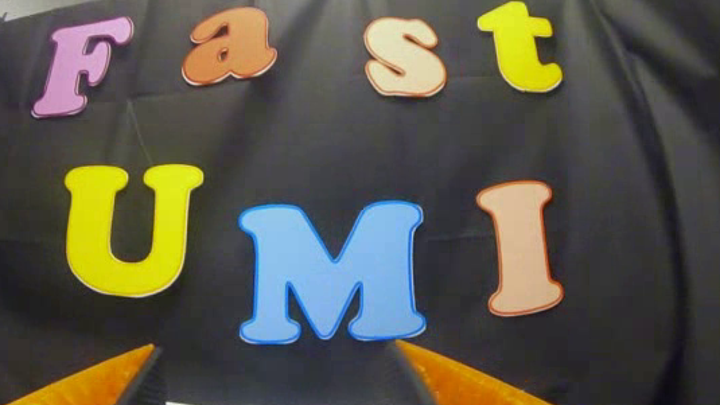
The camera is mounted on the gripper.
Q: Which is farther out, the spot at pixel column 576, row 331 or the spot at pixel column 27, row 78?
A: the spot at pixel column 27, row 78
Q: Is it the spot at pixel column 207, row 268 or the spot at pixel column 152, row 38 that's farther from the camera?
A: the spot at pixel column 152, row 38
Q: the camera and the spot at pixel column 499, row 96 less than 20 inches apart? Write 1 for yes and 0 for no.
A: 0
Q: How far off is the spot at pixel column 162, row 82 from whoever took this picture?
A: ~34.4 inches
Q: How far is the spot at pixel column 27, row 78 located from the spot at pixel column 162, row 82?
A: ~16.2 inches
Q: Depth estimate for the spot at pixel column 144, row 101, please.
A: ~33.8 inches
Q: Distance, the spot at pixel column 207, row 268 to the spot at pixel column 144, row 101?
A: ~17.7 inches
